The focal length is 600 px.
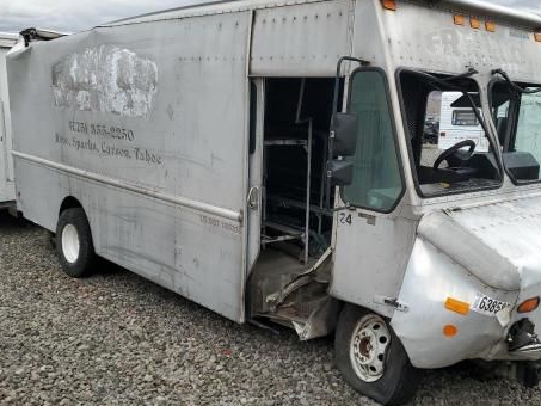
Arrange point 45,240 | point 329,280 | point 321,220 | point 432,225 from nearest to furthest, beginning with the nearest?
point 432,225, point 329,280, point 321,220, point 45,240

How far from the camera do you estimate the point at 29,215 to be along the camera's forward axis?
8621 mm

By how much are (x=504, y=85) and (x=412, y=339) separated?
2.15 meters

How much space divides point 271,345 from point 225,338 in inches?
18.3

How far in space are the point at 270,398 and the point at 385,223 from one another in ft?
5.26

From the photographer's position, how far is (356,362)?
449 centimetres

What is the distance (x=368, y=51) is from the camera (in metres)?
3.95

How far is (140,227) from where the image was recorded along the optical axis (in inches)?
247

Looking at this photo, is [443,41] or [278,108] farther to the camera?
[278,108]

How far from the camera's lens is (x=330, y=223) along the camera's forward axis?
580 cm

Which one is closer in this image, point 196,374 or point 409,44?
point 409,44

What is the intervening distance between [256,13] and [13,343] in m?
3.57

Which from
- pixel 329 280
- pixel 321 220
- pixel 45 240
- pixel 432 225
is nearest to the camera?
pixel 432 225

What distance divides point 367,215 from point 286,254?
162 cm

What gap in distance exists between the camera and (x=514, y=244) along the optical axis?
3738 mm

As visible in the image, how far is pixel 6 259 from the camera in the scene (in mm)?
8262

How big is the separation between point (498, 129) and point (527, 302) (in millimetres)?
1538

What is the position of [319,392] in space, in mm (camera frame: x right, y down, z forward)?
(373, 1430, 4548)

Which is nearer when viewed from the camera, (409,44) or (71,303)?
(409,44)

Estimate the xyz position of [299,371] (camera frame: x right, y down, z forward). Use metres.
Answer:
(0.24, 1.37, 4.88)

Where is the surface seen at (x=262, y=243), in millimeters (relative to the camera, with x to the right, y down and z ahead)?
(-71, 353, 5319)

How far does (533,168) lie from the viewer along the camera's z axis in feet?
15.4

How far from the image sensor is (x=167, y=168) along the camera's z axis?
577cm
